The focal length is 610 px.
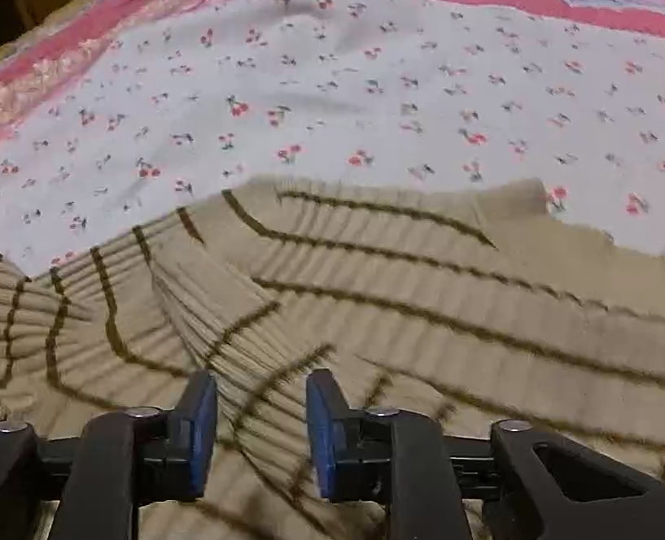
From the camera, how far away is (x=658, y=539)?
5.9 centimetres

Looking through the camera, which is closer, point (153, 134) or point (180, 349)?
point (180, 349)

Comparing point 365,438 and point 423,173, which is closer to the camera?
point 365,438

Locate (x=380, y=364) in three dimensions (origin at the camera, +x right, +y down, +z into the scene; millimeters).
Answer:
(18, 35, 226)

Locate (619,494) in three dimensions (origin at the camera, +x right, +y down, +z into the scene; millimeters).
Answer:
(40, 31, 73)

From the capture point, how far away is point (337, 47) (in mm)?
448

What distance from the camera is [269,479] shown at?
194mm

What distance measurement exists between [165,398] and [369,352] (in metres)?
0.08

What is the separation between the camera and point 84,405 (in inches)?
9.08

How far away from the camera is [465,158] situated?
0.34m

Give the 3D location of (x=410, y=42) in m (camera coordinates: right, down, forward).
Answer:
(0.063, -0.172, 0.440)

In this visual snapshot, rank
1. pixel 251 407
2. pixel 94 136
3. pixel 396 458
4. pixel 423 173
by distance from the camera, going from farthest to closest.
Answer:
1. pixel 94 136
2. pixel 423 173
3. pixel 251 407
4. pixel 396 458

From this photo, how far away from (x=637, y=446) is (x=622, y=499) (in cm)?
14.0

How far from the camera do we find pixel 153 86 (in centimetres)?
47.2

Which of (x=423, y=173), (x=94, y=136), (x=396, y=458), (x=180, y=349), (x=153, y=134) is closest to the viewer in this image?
(x=396, y=458)

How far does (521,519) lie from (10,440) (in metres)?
0.07

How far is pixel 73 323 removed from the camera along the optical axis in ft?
0.86

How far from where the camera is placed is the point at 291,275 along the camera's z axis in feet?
0.88

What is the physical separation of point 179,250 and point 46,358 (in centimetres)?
8.7

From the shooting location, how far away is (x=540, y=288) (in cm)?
23.7

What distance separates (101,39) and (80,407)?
52.9 cm

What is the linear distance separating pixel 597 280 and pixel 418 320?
3.12 inches
